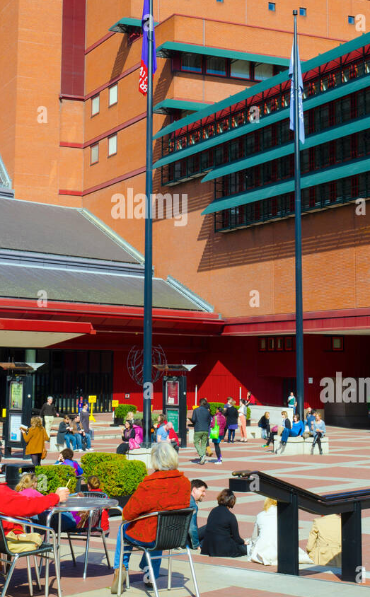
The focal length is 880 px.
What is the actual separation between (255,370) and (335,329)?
8.28m

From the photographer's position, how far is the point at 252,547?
10.5 meters

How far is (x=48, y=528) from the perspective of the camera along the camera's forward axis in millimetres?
8190

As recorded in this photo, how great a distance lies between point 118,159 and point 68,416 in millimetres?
25602

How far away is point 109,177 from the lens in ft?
174

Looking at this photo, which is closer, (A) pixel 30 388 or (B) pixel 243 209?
(A) pixel 30 388

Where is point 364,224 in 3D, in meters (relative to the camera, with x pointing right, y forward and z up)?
(7.34, 36.36, 3.03)

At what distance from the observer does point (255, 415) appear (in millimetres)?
40687

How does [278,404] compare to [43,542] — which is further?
[278,404]

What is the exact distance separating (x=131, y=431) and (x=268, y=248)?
64.3 ft

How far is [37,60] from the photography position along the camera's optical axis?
178ft

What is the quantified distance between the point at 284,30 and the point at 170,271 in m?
17.5

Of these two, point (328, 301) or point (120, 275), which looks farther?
point (120, 275)

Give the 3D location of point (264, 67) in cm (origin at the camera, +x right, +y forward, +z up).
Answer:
(460, 5068, 1337)

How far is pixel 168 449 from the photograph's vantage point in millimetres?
8559

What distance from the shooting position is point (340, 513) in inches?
362

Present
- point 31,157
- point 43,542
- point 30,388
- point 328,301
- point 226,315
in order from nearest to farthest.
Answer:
1. point 43,542
2. point 30,388
3. point 328,301
4. point 226,315
5. point 31,157

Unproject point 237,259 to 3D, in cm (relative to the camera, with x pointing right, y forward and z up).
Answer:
(261, 4426, 193)

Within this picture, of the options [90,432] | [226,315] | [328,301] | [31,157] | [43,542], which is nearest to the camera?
[43,542]

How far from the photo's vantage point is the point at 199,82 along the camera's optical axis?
4784 cm

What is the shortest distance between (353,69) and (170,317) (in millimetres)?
14684

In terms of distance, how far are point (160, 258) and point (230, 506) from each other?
40.3 m

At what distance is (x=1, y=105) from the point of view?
5606 centimetres
